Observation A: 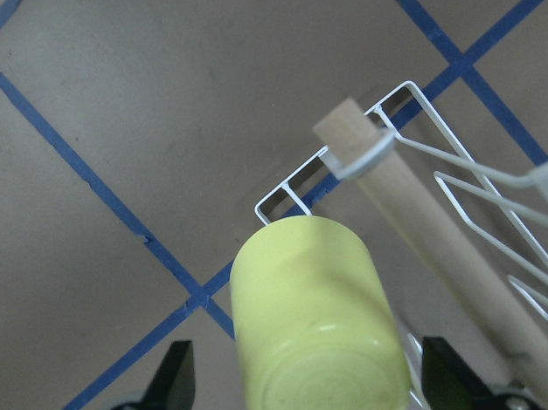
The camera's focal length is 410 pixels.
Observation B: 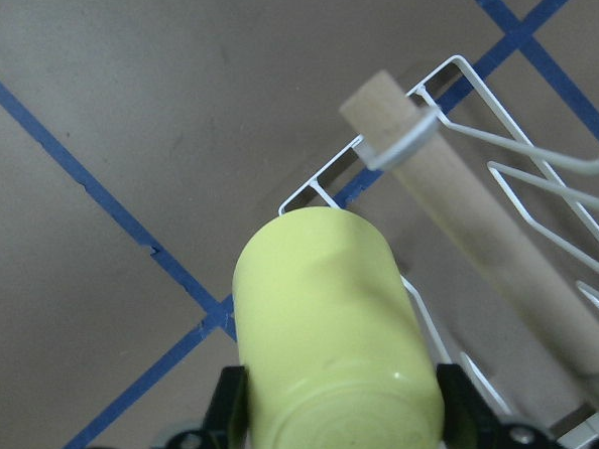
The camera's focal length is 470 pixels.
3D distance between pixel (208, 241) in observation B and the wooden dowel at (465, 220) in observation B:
21 centimeters
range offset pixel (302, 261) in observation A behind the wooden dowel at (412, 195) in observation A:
6 centimeters
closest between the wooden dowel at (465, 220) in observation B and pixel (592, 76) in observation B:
the wooden dowel at (465, 220) in observation B
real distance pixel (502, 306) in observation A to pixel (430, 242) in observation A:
3 centimeters
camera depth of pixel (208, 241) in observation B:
29 centimeters
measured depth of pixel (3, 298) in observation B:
31 centimeters
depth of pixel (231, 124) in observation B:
27 centimeters
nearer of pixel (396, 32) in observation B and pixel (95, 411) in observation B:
pixel (396, 32) in observation B
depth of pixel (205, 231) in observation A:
29 centimeters
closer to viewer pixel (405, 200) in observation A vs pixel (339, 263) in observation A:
pixel (405, 200) in observation A
